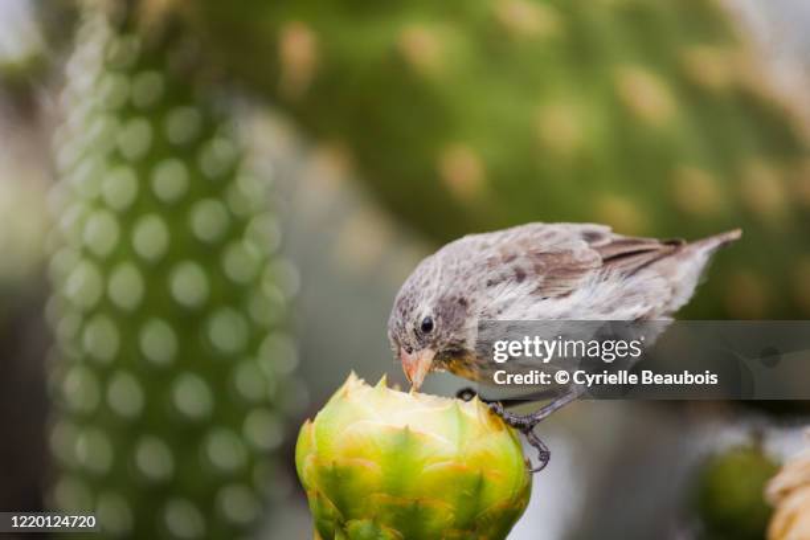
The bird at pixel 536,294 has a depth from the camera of 42.2 cm.
